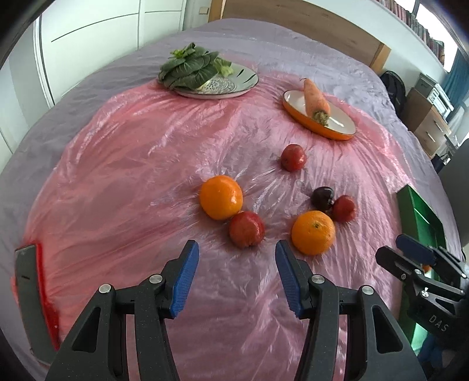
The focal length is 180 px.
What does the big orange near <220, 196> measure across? 0.039 m
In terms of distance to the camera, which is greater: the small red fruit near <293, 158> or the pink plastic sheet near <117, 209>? the small red fruit
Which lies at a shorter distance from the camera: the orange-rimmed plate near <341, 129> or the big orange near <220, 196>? the big orange
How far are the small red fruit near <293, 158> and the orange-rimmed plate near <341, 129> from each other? 0.194 m
